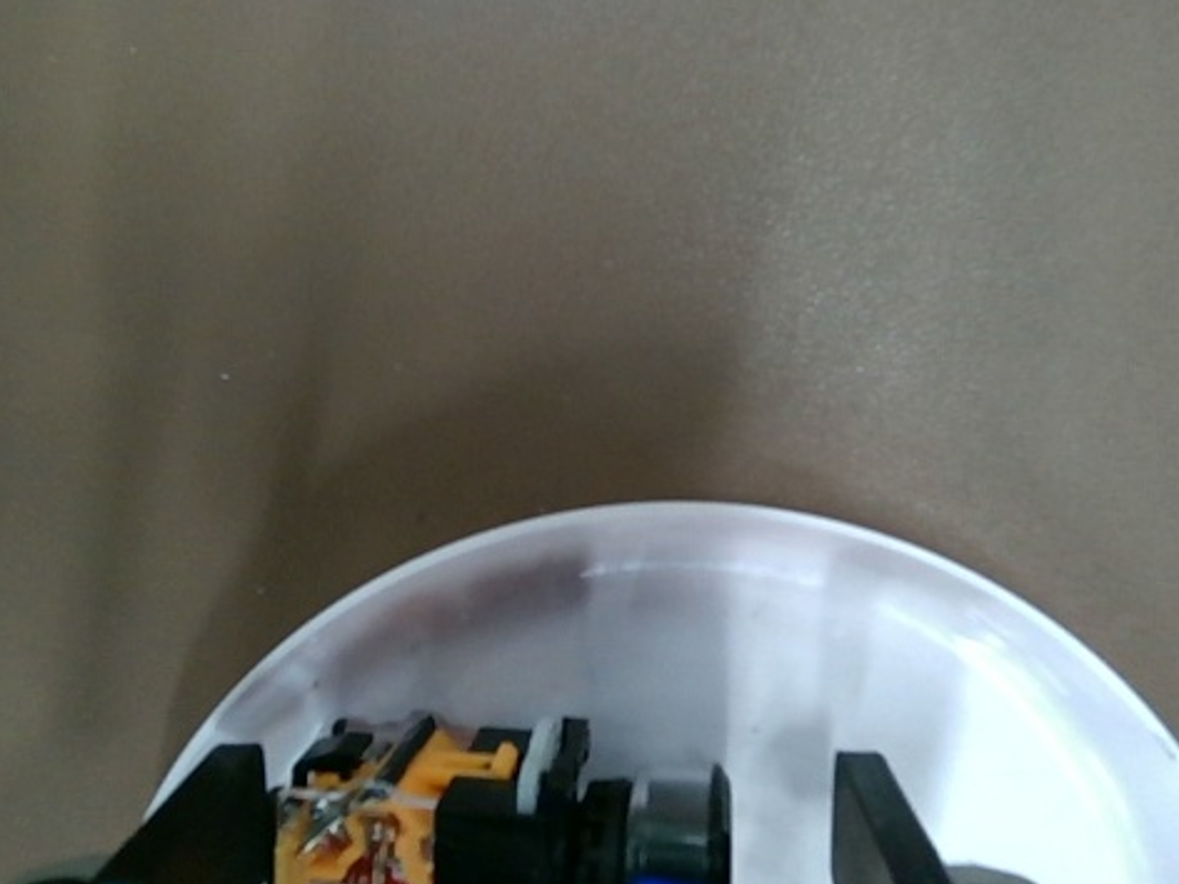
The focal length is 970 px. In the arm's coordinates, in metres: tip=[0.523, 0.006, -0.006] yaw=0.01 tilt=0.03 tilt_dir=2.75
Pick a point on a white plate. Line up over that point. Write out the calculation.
White plate: at (758, 643)
Where the gripper would land: (559, 775)
Error right in the image: about 0.033 m
Error up in the image: about 0.025 m
Image right, in the arm's axes = (cos(yaw), sin(yaw)) = (cos(0.01), sin(0.01)) = (1.000, 0.010)
Image up, in the arm's axes = (-sin(yaw), cos(yaw)) = (-0.010, 1.000)
Move = error right * image right + error up * image up = 0.033 * (1.000, 0.010) + 0.025 * (-0.010, 1.000) = (0.033, 0.025) m
Target = tip + move = (0.523, 0.006) + (0.033, 0.025) = (0.556, 0.031) m
Length of the move = sqrt(0.033^2 + 0.025^2) = 0.041 m
Lined up to begin with (within 0.02 m)? 0.041 >= 0.02, so no
